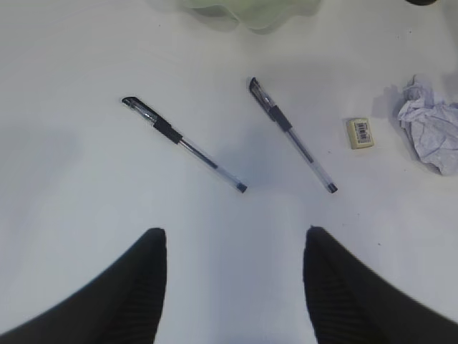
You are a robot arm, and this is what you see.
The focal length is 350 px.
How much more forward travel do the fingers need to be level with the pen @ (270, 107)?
Approx. 27.2 centimetres.

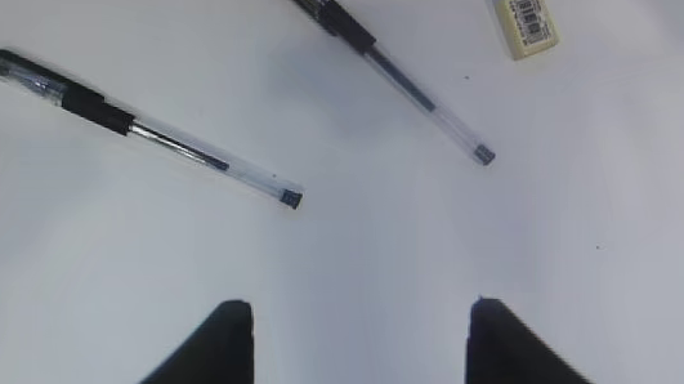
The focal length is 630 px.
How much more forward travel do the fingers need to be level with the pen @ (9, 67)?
Approx. 17.2 centimetres.

